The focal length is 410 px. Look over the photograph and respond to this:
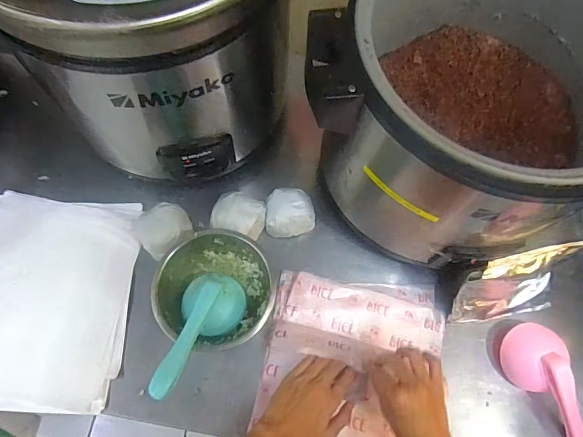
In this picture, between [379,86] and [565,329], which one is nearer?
[379,86]

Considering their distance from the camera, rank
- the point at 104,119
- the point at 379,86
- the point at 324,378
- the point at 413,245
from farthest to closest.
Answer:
1. the point at 413,245
2. the point at 104,119
3. the point at 324,378
4. the point at 379,86

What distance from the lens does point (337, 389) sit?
526 millimetres

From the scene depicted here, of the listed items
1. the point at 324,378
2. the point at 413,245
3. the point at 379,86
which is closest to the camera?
the point at 379,86

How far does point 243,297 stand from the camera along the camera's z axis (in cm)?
61.8

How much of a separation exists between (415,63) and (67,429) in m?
1.479

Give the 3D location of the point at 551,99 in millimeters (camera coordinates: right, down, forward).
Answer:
(379, -174, 592)

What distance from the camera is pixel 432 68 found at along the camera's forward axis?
0.645m

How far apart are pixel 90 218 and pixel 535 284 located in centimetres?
71.0

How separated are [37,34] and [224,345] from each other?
1.389 ft

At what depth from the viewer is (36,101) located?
747 mm

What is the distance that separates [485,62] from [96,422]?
4.887ft

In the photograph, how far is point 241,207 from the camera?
0.655m

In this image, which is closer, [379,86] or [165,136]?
[379,86]

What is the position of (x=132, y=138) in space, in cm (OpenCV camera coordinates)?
(-23.8, -11.9, 60.8)

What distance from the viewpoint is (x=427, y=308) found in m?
0.648

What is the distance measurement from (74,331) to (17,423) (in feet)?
3.149

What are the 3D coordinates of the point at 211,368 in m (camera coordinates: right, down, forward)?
(-0.120, 0.226, 0.610)

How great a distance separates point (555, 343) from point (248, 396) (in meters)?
0.447

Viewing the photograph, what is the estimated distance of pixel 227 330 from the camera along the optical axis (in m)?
0.591

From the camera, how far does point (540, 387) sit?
57.9 centimetres

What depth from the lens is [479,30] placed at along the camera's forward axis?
0.620 meters

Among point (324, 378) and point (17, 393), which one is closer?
point (324, 378)
